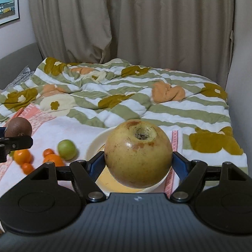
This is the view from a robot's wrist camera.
**In the real world, how wide is the yellow apple at (x=138, y=153)? Round it.**
6 cm

**I'd like to know which is nearer the camera: the cream plate at (x=94, y=144) or the yellow apple at (x=138, y=153).**
the yellow apple

